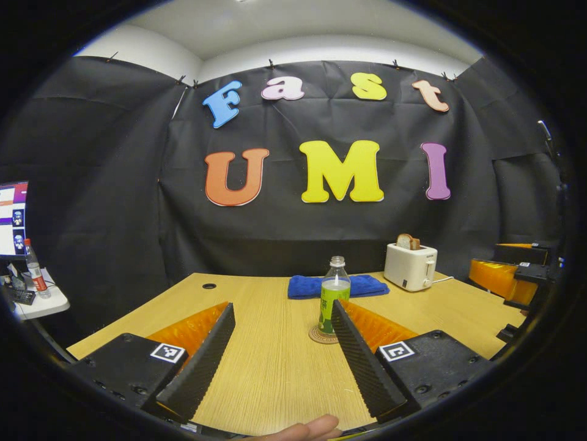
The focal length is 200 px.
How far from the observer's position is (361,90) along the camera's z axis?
72.7cm

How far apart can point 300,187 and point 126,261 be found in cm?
80.0

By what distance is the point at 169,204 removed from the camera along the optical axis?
2.575 feet

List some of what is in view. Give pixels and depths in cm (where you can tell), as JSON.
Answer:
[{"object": "round coaster", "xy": [323, 335], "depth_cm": 33.9}, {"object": "wooden table", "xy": [269, 367], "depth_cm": 24.2}, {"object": "monitor", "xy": [7, 212]}, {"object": "folded blue cloth", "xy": [365, 286], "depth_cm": 57.5}, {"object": "white toaster", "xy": [409, 266], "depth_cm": 54.2}]

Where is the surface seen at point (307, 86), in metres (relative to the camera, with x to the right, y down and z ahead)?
(0.084, -0.775, 0.773)

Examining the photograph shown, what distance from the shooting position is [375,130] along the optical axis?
2.387ft

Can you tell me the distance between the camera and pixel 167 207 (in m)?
0.782

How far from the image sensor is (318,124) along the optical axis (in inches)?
29.57

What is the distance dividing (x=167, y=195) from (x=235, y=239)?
16.55 inches

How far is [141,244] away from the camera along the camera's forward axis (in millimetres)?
646

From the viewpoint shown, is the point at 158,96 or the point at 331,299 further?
the point at 158,96

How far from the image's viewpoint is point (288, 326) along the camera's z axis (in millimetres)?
388

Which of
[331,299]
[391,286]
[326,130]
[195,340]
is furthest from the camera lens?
[326,130]

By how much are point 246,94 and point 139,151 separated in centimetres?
62.7

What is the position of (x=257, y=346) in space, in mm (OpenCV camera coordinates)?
(-67, 279, 304)

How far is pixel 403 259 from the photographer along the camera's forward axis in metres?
0.578

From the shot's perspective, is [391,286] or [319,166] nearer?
[391,286]

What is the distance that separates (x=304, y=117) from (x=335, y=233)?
0.582 metres
